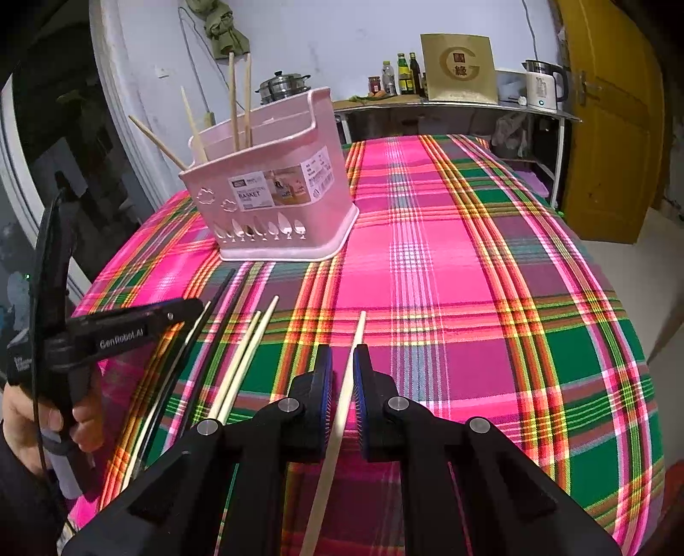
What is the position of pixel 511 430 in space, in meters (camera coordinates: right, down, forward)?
(0.087, 0.073, 0.098)

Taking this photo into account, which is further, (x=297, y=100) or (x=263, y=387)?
(x=297, y=100)

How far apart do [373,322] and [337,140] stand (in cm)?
16.9

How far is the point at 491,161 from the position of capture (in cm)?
31.7

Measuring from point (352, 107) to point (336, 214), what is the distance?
3.095ft

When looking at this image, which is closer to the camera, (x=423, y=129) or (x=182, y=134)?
(x=182, y=134)

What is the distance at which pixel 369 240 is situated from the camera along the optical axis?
0.233m

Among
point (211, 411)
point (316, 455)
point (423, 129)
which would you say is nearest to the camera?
point (316, 455)

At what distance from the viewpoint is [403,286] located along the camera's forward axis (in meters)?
0.185

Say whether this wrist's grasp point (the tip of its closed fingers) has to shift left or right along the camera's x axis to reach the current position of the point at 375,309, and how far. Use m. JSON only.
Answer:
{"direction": "right", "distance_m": 0.023}

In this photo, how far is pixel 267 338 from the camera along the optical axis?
0.178m

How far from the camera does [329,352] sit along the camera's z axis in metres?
0.115

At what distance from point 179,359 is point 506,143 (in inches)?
61.18

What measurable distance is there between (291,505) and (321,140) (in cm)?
24.1

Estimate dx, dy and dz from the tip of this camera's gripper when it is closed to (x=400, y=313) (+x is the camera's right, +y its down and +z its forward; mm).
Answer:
(38, -19, 40)

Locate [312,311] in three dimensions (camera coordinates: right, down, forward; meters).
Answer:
(-0.019, 0.017, 0.187)

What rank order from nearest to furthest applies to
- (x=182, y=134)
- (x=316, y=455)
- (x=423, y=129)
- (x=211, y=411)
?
(x=316, y=455), (x=211, y=411), (x=182, y=134), (x=423, y=129)

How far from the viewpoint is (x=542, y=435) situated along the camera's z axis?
8.9 centimetres

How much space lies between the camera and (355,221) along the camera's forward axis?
0.262m

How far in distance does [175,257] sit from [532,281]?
40.5 cm

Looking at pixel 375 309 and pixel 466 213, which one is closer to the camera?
pixel 375 309

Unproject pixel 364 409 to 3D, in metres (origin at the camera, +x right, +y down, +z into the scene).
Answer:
(0.008, 0.040, 0.080)

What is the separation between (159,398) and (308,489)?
0.136 m

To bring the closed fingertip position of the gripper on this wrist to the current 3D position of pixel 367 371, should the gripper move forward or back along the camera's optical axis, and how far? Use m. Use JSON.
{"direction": "back", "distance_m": 0.031}

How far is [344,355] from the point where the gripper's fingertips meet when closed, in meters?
0.027

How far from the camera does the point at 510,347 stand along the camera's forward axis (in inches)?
5.10

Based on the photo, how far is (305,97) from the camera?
0.675ft
